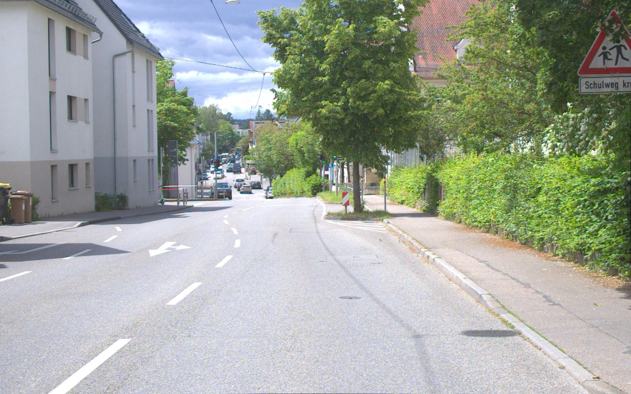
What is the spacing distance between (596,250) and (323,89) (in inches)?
996

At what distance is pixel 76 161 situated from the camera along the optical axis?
151 ft

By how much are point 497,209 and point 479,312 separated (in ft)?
43.8

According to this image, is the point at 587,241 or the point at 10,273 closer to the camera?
the point at 587,241

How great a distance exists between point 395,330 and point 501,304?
84.1 inches

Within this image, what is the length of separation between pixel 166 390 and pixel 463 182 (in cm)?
2648

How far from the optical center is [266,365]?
9.28 meters

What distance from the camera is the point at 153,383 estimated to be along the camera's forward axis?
8348mm

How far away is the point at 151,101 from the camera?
61996 millimetres

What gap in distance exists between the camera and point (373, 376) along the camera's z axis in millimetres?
8731

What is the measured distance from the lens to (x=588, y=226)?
16308mm

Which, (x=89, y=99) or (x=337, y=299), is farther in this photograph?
(x=89, y=99)

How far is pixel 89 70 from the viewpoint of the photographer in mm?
48835

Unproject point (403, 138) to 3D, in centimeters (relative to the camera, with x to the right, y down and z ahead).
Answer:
(340, -204, 4251)

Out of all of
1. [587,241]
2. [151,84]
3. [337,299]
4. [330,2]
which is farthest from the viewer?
[151,84]

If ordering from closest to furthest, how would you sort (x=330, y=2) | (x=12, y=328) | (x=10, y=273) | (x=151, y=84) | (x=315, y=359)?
(x=315, y=359)
(x=12, y=328)
(x=10, y=273)
(x=330, y=2)
(x=151, y=84)

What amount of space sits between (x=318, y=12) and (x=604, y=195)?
2637 centimetres

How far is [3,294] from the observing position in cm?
1489

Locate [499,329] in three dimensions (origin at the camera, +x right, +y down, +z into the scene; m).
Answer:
(1.87, 1.36, 11.31)

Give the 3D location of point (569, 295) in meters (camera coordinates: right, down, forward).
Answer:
(3.02, 1.21, 13.28)

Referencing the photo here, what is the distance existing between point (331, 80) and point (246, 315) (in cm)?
2841

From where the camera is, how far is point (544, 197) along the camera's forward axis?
2085cm

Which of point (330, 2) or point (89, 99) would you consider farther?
point (89, 99)
